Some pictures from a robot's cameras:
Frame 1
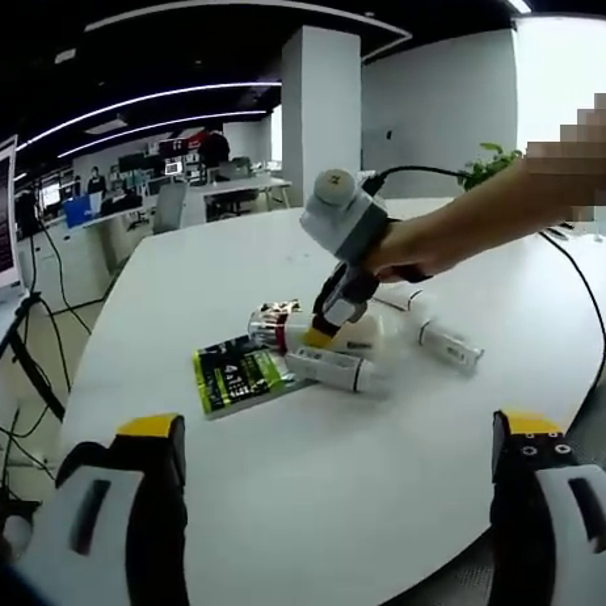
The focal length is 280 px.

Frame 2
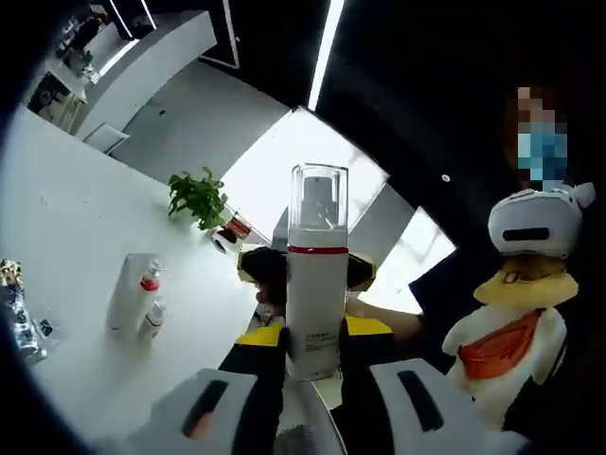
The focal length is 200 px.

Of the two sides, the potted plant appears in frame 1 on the right.
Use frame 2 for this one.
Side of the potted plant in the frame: left.
